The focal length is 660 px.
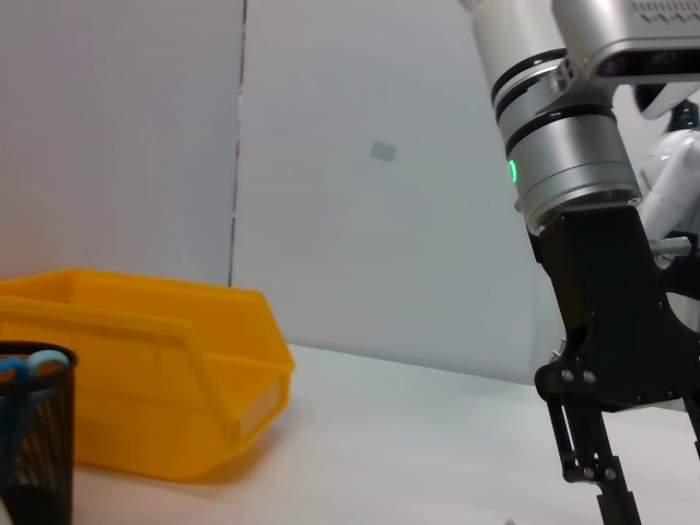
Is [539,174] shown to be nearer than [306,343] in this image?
Yes

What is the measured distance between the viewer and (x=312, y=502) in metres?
0.465

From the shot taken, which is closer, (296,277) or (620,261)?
(620,261)

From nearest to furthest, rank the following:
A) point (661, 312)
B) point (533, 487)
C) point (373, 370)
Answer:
point (661, 312)
point (533, 487)
point (373, 370)

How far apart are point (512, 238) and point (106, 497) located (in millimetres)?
543

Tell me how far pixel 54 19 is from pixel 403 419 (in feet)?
1.539

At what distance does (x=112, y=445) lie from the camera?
478mm

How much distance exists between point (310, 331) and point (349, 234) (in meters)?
0.143

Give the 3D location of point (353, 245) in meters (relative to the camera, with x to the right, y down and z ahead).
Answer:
(0.015, -0.026, 0.859)

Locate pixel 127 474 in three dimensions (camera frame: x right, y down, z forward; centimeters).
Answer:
(-15.4, 15.0, 48.3)

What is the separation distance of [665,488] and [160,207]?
0.559 meters

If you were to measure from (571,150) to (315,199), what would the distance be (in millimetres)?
569

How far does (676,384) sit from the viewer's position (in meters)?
0.294

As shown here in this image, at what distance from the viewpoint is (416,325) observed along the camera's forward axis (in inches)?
33.46

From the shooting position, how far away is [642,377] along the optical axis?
295 millimetres

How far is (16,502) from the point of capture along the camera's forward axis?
0.370 meters

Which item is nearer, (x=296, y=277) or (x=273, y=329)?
(x=273, y=329)

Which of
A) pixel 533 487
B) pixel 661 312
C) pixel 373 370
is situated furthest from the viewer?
pixel 373 370

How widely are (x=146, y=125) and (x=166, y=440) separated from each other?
0.363 metres

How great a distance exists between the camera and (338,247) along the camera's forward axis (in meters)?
0.865

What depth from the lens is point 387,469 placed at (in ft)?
1.737

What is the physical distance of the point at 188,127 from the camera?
77.2 cm

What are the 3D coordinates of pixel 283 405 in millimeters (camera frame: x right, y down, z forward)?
(-50, 119, 564)
